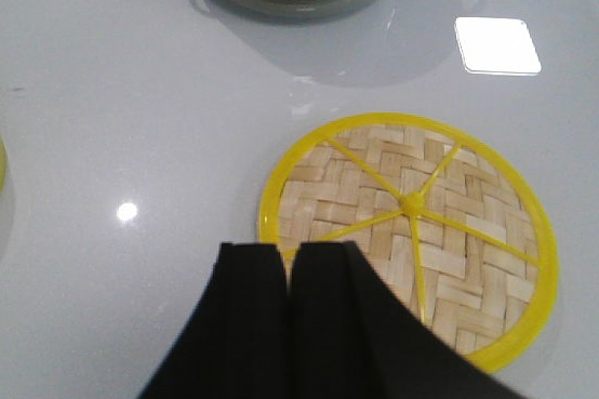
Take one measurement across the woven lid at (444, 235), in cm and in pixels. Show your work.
Physical span: about 21.7 cm
Edge pixels: (286, 155), (555, 292)
Span in the image = sqrt((555 - 286)^2 + (292 - 155)^2) = 302 px
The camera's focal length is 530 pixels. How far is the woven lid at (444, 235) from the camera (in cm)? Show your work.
Depth = focal length * physical span / span in the image = 530 * 21.7 / 302 = 38.1 cm
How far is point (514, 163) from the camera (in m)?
0.465
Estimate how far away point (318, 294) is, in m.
0.098
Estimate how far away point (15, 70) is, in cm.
50.3
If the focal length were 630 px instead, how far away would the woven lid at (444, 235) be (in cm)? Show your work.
Depth = focal length * physical span / span in the image = 630 * 21.7 / 302 = 45.3 cm
